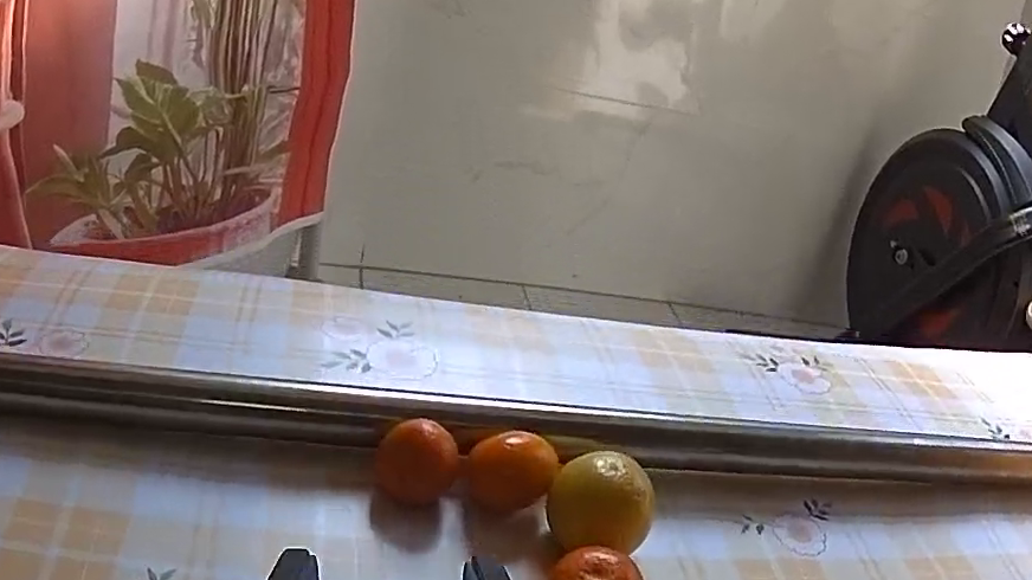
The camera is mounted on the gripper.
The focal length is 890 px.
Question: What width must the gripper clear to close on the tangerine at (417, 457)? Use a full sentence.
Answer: The tangerine at (417, 457) is approximately 3.5 cm in width.

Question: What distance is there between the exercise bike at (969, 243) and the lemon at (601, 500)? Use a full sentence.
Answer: Measured point to point, the exercise bike at (969, 243) and the lemon at (601, 500) are 114.2 cm apart.

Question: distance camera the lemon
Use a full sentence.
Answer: The lemon appears at a camera distance of 35.3 cm.

